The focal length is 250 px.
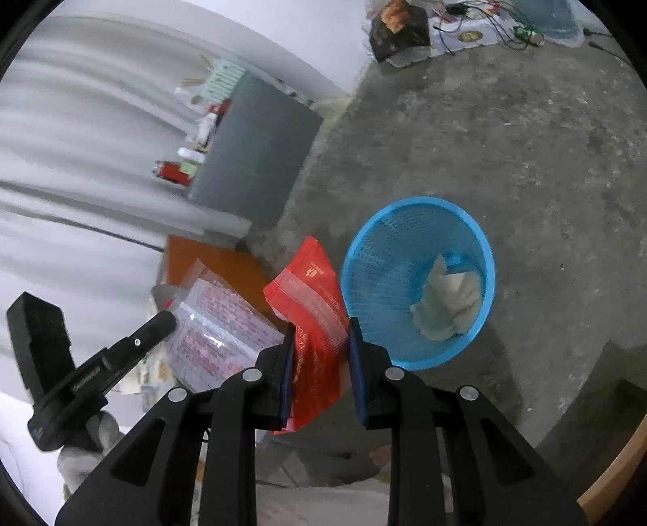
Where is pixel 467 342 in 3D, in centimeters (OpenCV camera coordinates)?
(18.0, 9.3, 26.0)

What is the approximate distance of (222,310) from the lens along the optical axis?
17.3 centimetres

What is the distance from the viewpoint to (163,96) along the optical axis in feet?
2.55

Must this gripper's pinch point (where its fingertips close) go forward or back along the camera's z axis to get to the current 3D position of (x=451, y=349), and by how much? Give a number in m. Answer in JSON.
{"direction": "forward", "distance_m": 0.144}

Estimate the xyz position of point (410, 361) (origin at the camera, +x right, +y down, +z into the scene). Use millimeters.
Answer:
(120, 127, 306)

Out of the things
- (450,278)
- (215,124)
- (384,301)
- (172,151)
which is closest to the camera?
(450,278)

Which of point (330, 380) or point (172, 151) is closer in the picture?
point (330, 380)

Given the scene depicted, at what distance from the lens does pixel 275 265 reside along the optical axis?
3.288ft

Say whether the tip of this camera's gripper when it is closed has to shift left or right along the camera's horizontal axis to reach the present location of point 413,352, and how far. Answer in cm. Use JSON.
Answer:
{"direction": "right", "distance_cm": 13.9}

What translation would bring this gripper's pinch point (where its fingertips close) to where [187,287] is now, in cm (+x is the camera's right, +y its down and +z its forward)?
(-11.2, -2.0, 5.5)

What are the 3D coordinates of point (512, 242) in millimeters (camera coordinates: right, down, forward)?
(389, -52, 396)

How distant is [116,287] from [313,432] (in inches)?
45.22

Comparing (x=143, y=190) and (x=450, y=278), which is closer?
(x=450, y=278)

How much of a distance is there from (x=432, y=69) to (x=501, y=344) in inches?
33.96

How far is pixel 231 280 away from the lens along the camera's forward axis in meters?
0.85

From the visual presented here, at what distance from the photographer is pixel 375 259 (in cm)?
44.5

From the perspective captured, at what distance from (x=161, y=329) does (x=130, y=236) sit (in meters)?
1.01

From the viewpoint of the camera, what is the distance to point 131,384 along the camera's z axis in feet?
1.61

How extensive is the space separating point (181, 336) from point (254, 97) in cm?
94.6

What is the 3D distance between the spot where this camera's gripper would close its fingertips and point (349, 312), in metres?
0.27

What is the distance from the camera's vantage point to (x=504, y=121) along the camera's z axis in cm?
41.4

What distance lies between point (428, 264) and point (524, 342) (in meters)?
0.27

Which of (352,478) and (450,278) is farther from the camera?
(352,478)

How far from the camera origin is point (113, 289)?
94.7 cm

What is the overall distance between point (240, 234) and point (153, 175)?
555 millimetres

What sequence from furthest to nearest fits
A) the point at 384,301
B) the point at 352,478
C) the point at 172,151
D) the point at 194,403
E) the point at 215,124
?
the point at 172,151, the point at 215,124, the point at 352,478, the point at 384,301, the point at 194,403

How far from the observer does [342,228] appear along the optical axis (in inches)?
30.14
